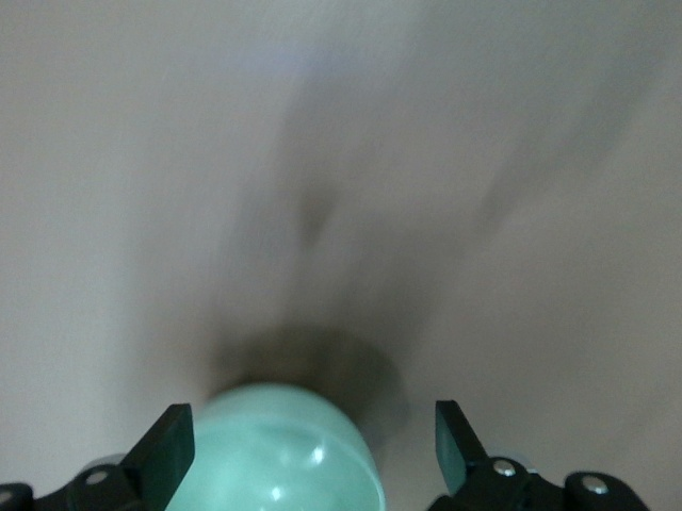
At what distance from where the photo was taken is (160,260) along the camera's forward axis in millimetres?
230

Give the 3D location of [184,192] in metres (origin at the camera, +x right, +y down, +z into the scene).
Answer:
(-0.083, -0.034, 0.216)

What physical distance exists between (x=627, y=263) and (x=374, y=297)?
14.1cm

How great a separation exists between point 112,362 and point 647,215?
32.1 cm

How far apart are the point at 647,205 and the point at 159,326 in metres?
0.280

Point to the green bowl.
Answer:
(286, 452)

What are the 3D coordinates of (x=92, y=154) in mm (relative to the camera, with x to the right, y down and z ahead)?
(-129, -52, 209)

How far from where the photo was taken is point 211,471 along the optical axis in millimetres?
242

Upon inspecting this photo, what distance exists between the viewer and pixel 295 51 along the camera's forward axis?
0.190 metres

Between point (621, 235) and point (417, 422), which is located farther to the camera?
point (417, 422)

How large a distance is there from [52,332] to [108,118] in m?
0.138

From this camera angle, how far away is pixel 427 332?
0.245 metres

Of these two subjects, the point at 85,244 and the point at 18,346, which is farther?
the point at 18,346

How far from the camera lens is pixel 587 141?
7.99 inches

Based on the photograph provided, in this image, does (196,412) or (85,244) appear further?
(196,412)

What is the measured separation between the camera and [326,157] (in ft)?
0.683

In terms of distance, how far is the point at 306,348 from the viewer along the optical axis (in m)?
0.250

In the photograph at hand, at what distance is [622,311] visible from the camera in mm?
238
